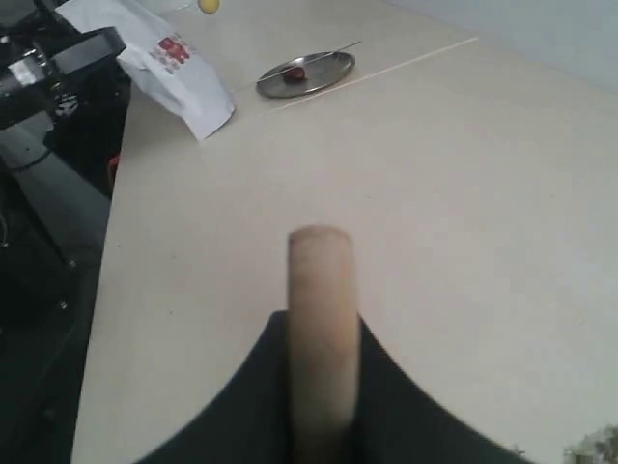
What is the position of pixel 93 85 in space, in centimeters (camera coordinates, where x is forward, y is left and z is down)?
(112.6, 50.2, -30.0)

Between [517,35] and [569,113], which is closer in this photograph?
[569,113]

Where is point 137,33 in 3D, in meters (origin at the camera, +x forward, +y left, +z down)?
(0.806, 0.285, -0.303)

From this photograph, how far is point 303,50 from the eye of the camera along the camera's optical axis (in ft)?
3.644

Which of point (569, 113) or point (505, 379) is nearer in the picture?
point (505, 379)

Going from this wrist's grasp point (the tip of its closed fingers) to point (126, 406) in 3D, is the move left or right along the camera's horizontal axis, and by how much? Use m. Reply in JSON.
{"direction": "left", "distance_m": 0.160}

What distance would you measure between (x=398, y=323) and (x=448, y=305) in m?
0.047

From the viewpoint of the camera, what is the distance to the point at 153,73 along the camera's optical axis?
2.615 feet

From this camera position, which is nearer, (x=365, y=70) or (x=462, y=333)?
(x=462, y=333)

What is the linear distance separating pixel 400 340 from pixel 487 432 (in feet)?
0.320

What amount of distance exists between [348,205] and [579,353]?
11.54 inches

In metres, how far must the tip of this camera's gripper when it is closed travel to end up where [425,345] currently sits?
0.300

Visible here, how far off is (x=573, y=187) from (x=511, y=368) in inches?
9.54

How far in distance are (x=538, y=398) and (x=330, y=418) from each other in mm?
315

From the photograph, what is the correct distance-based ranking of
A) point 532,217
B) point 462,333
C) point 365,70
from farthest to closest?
point 365,70, point 532,217, point 462,333

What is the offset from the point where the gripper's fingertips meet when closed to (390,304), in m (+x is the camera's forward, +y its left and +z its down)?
(0.319, -0.075, 0.049)

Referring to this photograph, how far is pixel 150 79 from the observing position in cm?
80.7

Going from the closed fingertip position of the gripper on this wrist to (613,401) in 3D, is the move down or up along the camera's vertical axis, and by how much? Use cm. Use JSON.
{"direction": "down", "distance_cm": 9.3}

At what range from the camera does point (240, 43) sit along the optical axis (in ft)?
4.278

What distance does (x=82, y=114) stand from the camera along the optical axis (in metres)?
1.207

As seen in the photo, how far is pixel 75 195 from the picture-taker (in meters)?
1.425

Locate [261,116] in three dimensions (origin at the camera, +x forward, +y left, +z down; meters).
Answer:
(0.868, 0.084, -0.177)

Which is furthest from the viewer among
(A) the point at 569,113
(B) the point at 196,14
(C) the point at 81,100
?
(B) the point at 196,14

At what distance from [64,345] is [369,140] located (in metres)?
0.463

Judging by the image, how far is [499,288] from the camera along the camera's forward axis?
42.3 centimetres

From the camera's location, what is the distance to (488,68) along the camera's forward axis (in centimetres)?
78.9

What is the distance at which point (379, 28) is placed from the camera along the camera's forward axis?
1.104 meters
